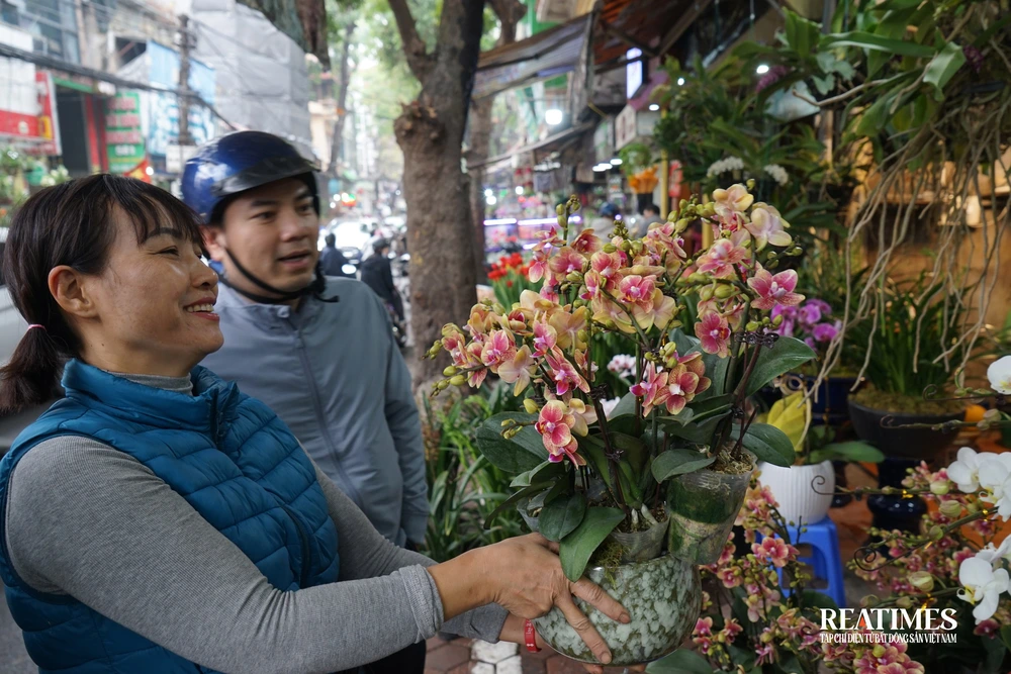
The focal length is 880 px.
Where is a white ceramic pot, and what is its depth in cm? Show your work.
Location: (801, 490)
Opposite edges: (759, 476), (831, 500)
Apparent span = √((831 - 759)² + (500 - 476)²) = 76 px
Physical span ≈ 16.9 cm
Depth = focal length · physical span / apparent span = 880 · 16.9 / 76 = 195.7 cm
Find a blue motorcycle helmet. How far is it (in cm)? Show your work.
Location: (242, 176)
Opposite edges: (225, 135), (288, 299)
Apparent span = √((288 - 225)² + (299 - 135)²) = 176 px
Physical span ≈ 29.3 cm
Depth = focal length · physical span / apparent span = 880 · 29.3 / 176 = 146.5 cm
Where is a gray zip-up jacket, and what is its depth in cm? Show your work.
Location: (335, 394)
Opposite edges: (223, 285), (424, 538)
Apparent span = √((424 - 223)² + (538 - 285)²) = 323 px
Physical span ≈ 56.4 cm
Depth = focal length · physical span / apparent span = 880 · 56.4 / 323 = 153.7 cm
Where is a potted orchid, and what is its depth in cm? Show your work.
Location: (658, 419)
Opposite edges: (589, 658), (682, 201)
Apparent span = √((682 - 589)² + (658 - 201)²) = 466 px
Physical span ≈ 52.5 cm
Depth = focal length · physical span / apparent span = 880 · 52.5 / 466 = 99.1 cm
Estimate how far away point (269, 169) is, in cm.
147.2
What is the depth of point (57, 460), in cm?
96.3
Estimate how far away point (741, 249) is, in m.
0.953
